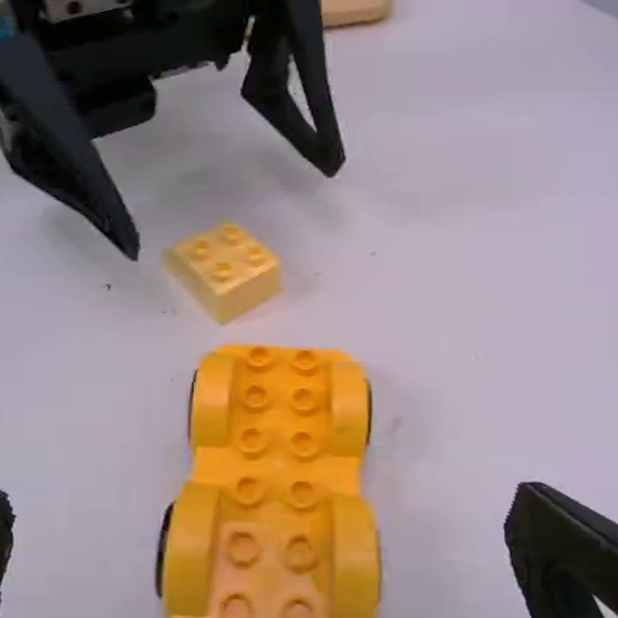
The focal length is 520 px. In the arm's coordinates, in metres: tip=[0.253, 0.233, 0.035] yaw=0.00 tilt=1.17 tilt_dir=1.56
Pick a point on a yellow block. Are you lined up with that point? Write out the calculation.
Yellow block: pixel (280, 562)
Going straight down, the gripper lands at: (261, 592)
Gap right in the picture: about 0.005 m
Gap up in the picture: about 0.008 m
Picture right, in the arm's axes = (cos(yaw), sin(yaw)) = (cos(0.00), sin(0.00)) = (1.000, 0.000)
Picture up, in the arm's axes = (-sin(yaw), cos(yaw)) = (0.000, 1.000)
Move = gap right * picture right + gap up * picture up = 0.005 * (1.000, 0.000) + 0.008 * (0.000, 1.000) = (0.005, 0.008) m
Target = tip + move = (0.253, 0.233) + (0.005, 0.008) = (0.258, 0.241) m
Distance to move = sqrt(0.005^2 + 0.008^2) = 0.009 m
Lined up (within 0.02 m)? 0.009 < 0.02, so yes
